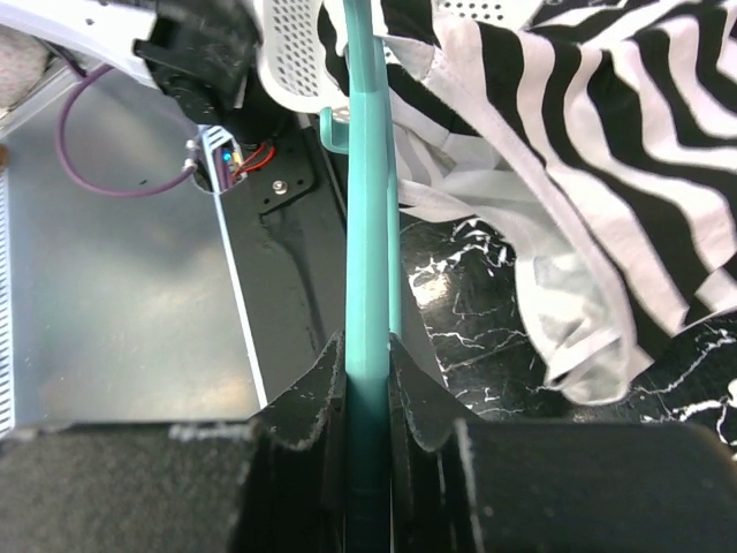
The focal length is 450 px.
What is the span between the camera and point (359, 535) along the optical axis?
91 mm

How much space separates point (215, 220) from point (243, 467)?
46.7 cm

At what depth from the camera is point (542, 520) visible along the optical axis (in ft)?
0.094

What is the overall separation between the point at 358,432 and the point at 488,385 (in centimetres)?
26.0

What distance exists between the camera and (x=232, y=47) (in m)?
0.350

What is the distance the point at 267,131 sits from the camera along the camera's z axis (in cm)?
44.0

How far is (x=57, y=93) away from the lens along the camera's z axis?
2.118 ft

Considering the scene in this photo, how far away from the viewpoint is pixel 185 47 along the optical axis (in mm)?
340

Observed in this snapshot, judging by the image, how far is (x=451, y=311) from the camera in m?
0.359

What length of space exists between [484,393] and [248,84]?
1.042 feet

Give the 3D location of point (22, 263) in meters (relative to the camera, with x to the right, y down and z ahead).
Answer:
(-0.461, -0.024, 0.586)

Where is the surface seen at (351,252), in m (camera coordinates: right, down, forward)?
(-0.005, -0.007, 0.109)

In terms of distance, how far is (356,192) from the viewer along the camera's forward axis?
11.3 cm

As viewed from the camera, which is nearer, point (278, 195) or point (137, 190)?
point (278, 195)

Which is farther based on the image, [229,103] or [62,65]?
[62,65]

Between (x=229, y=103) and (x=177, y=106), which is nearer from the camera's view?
(x=229, y=103)

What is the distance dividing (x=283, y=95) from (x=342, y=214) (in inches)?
4.52
